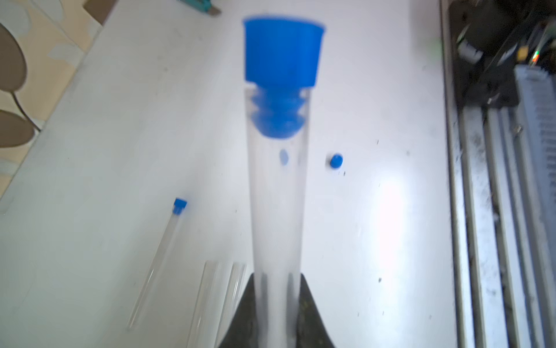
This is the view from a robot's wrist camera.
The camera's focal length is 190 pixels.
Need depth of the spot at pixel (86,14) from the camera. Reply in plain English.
By my estimate, the spot at pixel (86,14) is 43.9 cm from the camera.
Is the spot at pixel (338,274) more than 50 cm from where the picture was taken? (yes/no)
no
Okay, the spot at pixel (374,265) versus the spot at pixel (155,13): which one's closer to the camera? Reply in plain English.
Between the spot at pixel (374,265) and the spot at pixel (155,13), the lens is nearest to the spot at pixel (374,265).
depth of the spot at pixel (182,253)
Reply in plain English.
The distance from the camera to the spot at pixel (182,253) is 26.7 cm.
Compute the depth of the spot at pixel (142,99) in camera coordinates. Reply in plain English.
From the viewpoint of this photo, the spot at pixel (142,99) is 36.4 cm away.
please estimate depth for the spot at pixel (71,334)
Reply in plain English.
By my estimate, the spot at pixel (71,334) is 25.4 cm from the camera.
